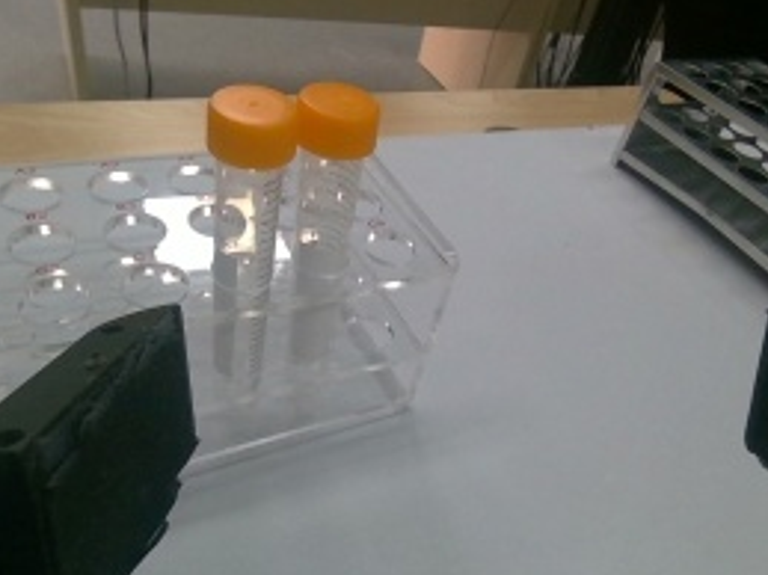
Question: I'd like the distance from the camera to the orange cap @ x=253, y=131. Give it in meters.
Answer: approx. 0.142 m

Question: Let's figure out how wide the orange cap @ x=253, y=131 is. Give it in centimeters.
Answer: approx. 1.9 cm

